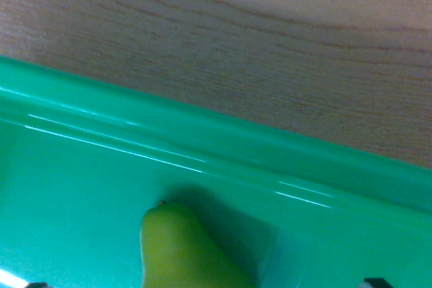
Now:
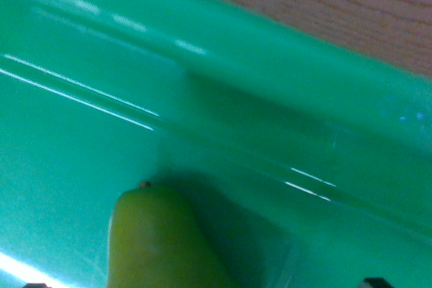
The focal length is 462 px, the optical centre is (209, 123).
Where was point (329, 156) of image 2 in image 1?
[293, 166]
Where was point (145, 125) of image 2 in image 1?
[156, 158]
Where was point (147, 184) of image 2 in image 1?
[163, 202]
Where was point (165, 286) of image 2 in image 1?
[185, 273]
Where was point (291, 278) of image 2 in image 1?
[276, 258]
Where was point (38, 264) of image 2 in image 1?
[89, 270]
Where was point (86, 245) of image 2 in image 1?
[123, 252]
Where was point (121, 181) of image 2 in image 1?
[143, 202]
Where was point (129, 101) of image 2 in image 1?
[142, 142]
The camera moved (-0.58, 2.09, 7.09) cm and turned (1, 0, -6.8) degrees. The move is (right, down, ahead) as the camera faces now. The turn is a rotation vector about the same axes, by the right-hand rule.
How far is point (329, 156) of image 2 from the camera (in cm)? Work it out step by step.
Match in image 1: (293, 166)
Lens distortion: small
Without the rotation = (293, 166) rotated by (-1, 0, 6.8) degrees = (287, 184)
Parallax in x = 287 − 329 = -42 px
Pixels from centre = 287 − 209 = 78 px
Depth = (focal length × move right − pixels from centre × move ahead) ÷ parallax = (462 × (-0.58) − 78 × 7.09) ÷ (-42) = (-267.96 − 553.02) ÷ (-42) = -820.98 ÷ (-42) = 19.5 cm
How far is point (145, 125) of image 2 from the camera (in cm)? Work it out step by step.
Match in image 1: (156, 158)
Lens distortion: small
Without the rotation = (156, 158) rotated by (-1, 0, 6.8) degrees = (152, 160)
Parallax in y = 160 − 125 = 35 px
Pixels from centre = 160 − 123 = 37 px
Depth = (focal length × move down − pixels from centre × move ahead) ÷ parallax = (462 × 2.09 − 37 × 7.09) ÷ 35 = (965.58 − 262.33) ÷ 35 = 703.25 ÷ 35 = 20.1 cm
